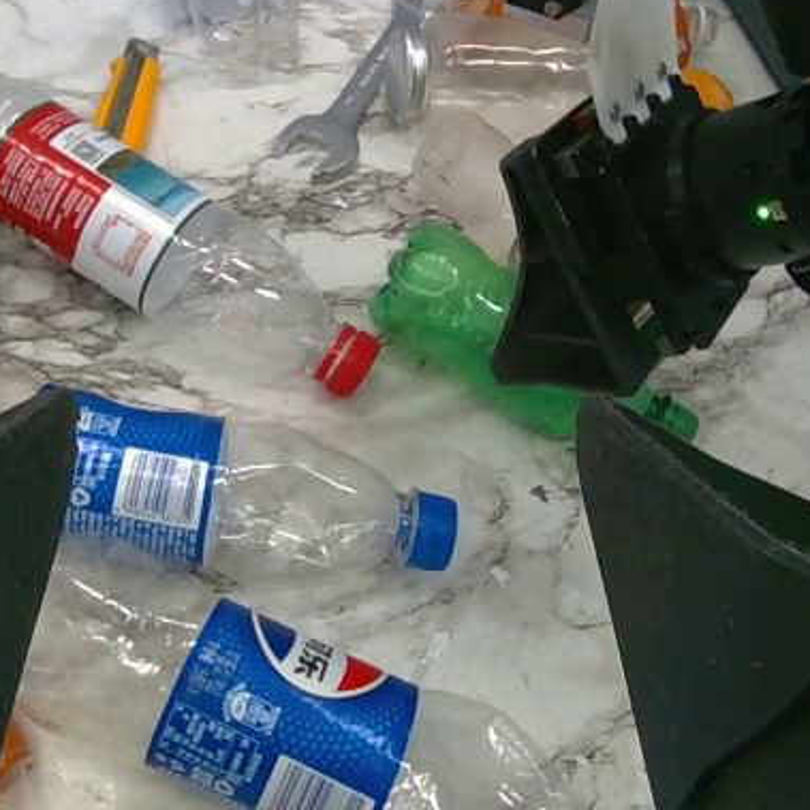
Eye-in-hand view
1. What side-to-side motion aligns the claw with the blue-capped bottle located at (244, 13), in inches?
I'd say 2.5 inches to the left.
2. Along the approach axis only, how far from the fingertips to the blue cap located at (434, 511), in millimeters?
Roughly 69 millimeters.
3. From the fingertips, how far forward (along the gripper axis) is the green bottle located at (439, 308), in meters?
0.162 meters forward.
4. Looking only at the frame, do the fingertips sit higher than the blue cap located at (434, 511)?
Yes.
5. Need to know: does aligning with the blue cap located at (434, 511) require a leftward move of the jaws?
no
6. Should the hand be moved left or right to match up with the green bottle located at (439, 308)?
Right, no doubt.
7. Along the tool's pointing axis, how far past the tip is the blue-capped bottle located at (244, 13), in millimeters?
That'd be 370 millimeters.
